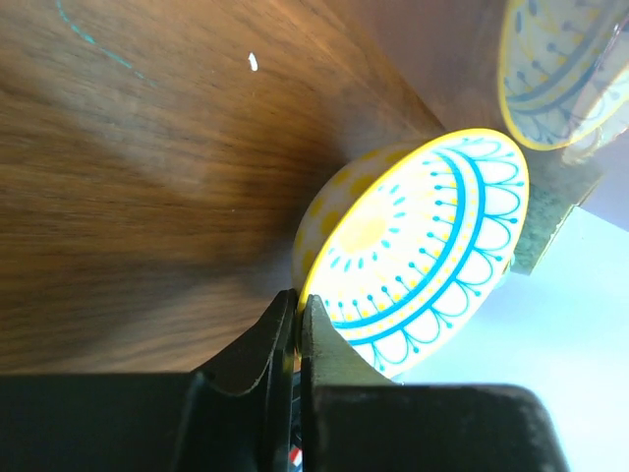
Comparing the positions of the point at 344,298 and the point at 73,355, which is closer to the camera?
the point at 73,355

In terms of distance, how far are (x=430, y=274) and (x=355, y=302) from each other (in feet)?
0.142

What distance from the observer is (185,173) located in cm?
11.7

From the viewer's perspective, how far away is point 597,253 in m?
0.473

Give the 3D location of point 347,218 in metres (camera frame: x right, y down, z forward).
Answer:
(0.008, -0.006, 0.117)

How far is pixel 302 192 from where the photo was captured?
16.7 cm

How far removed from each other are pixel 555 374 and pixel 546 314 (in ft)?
0.256

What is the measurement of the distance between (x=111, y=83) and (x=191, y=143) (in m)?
0.028

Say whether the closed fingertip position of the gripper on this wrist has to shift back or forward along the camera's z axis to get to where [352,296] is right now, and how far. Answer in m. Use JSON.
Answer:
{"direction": "forward", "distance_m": 0.050}

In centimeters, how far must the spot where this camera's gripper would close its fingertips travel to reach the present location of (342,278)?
5.2

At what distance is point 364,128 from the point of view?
18.0cm

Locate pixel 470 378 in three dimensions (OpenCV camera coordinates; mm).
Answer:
(216, 201, 551)

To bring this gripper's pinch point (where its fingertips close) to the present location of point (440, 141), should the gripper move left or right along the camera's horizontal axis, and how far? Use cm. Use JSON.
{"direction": "right", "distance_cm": 4.7}

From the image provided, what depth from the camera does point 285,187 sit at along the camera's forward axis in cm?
15.7

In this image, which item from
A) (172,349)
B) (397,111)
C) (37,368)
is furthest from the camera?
(397,111)

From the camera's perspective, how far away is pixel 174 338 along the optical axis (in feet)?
0.494

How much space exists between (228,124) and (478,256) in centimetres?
13.9

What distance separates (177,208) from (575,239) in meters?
0.520

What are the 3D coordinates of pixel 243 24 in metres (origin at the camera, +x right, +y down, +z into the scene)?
(-0.022, -0.061, 0.108)

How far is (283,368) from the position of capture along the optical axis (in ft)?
0.257

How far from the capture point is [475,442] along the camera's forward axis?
30mm

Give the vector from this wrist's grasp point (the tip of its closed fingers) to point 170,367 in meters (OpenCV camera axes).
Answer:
(-0.054, 0.028, 0.009)

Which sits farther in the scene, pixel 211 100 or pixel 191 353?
pixel 191 353

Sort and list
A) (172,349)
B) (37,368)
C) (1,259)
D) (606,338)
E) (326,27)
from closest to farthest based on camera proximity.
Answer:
(1,259) → (37,368) → (326,27) → (172,349) → (606,338)

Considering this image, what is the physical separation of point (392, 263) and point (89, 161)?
151 millimetres

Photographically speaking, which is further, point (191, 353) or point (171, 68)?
point (191, 353)

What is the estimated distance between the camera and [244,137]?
0.420 ft
